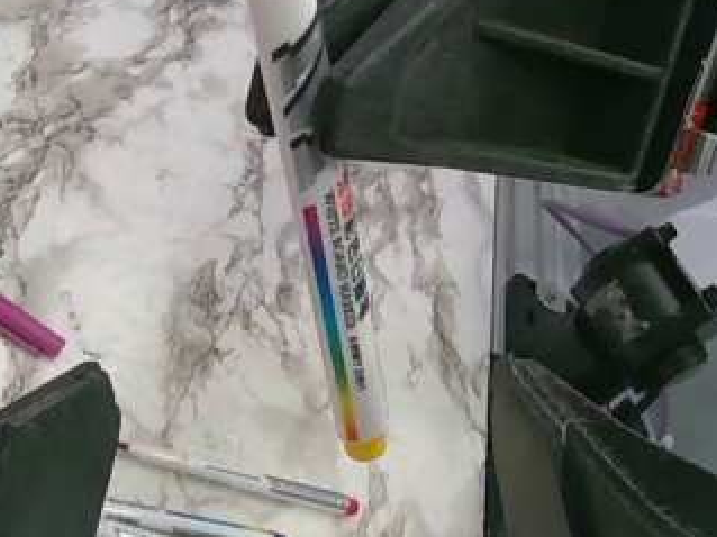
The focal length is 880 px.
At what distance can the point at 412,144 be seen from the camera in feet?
0.471

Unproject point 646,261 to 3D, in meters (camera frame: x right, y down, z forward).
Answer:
(0.172, -0.004, 0.531)

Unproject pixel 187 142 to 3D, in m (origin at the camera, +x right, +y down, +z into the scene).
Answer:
(-0.113, -0.083, 0.580)

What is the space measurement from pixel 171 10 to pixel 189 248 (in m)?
0.232

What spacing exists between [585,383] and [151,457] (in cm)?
30.1

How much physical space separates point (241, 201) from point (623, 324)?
0.254 metres

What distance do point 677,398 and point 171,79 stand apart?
1.528 ft

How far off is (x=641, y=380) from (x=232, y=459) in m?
0.261

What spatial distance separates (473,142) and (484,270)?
529 mm

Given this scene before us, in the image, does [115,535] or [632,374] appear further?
[632,374]

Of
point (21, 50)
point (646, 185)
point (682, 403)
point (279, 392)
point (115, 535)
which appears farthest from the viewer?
point (682, 403)

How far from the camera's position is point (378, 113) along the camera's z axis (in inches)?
5.31

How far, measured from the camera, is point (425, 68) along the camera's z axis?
0.141 meters

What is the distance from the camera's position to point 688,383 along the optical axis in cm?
73.8

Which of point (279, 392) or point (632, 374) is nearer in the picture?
point (279, 392)

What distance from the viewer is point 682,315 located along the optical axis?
20.40 inches

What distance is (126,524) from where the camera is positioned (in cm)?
39.5

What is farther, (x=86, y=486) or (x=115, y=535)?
(x=115, y=535)

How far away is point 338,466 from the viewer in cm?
48.9

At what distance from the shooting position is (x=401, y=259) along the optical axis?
2.075 ft

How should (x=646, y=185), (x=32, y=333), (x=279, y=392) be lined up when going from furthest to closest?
(x=279, y=392) > (x=32, y=333) > (x=646, y=185)

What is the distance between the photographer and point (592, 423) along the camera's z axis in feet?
0.364

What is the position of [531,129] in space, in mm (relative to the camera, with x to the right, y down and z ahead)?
(34, -27, 172)
